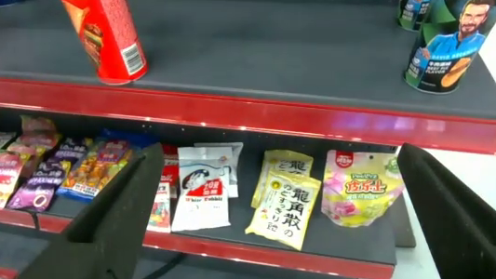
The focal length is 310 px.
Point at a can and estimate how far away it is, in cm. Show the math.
Pixel: (99, 14)
Edges: (84, 45), (132, 22)
Span in pixels = sqrt((132 - 84)**2 + (45 - 22)**2) = 53 px
Physical span ~ 5.9 cm
Depth = focal length * physical span / span in pixels = 310 * 5.9 / 53 = 34.5 cm
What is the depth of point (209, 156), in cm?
78.8
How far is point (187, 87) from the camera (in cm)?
38.4
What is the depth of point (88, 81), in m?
0.398
